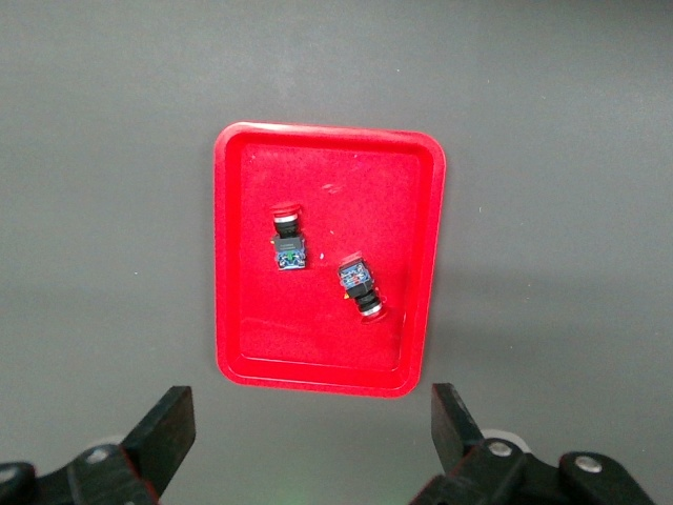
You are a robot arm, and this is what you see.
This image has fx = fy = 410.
Prompt: How far into the scene is the surface at (142, 265), counting from the camera? (Unit: meters) Round it.
Response: 0.54 m

Prompt: At what distance from the camera does the surface at (432, 65) appear? (Unit: meters) Round it.
Response: 0.46 m

Prompt: What is the distance between the camera and the surface at (630, 109)? (Unit: meters) Round it.
Response: 0.46 m

Prompt: Along the viewing direction, how far away is the surface at (43, 104)? (Unit: meters) Round it.
Response: 0.49 m

Prompt: distance camera the surface at (306, 198)
(Unit: meters) Round it.
Response: 0.50 m

Prompt: For the surface at (535, 125) and the surface at (446, 462), which is farther from the camera?
Response: the surface at (535, 125)

Prompt: What is the true 3D distance from the surface at (630, 109) to the surface at (306, 198)? (Unit: meters) Round it.
Response: 0.38 m

